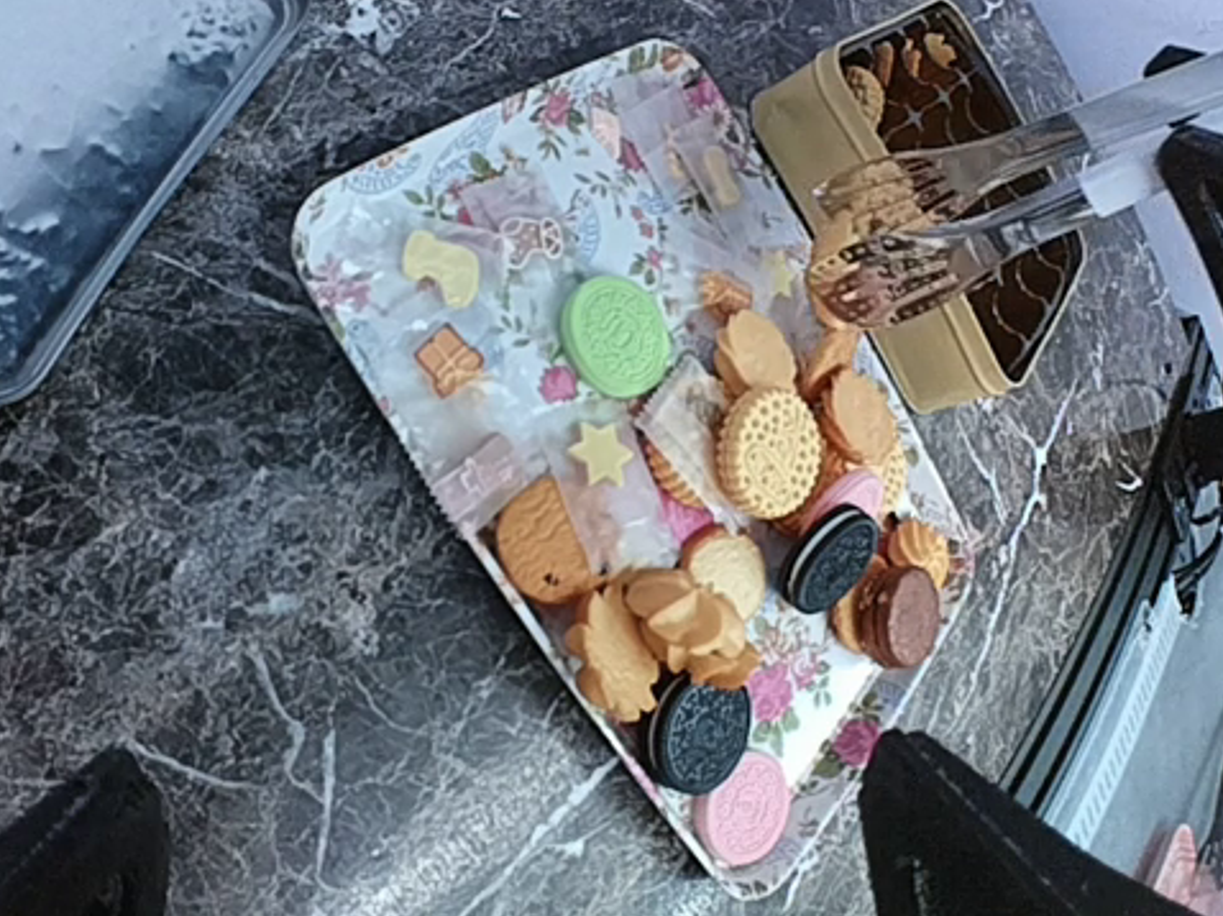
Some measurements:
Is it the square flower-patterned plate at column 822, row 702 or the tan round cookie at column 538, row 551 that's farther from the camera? the square flower-patterned plate
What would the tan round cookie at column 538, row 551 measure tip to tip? 4cm
